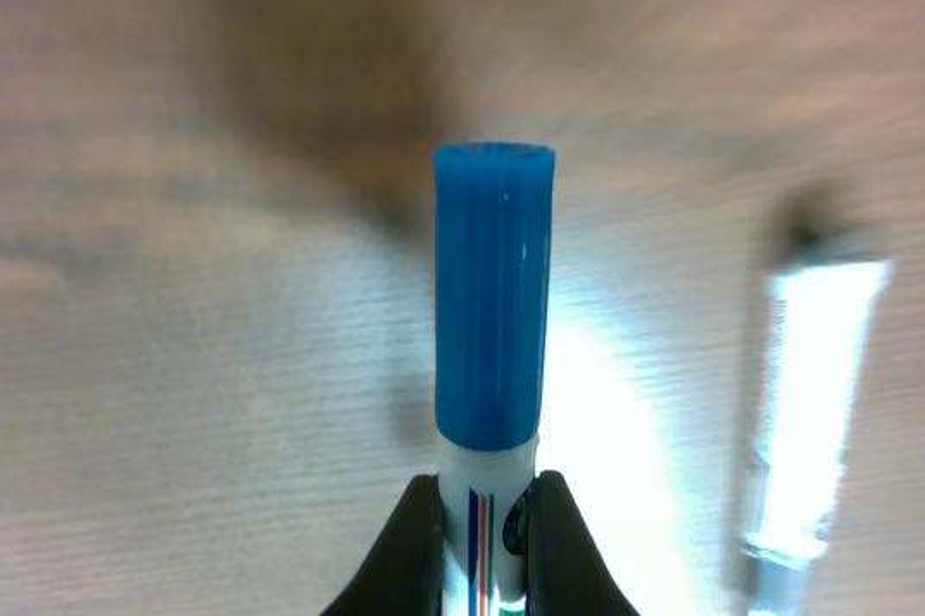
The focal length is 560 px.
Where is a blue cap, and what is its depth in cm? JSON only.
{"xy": [494, 175], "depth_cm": 6.5}
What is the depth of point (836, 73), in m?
0.12
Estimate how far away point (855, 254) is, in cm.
14.2
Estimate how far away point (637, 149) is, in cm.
12.7
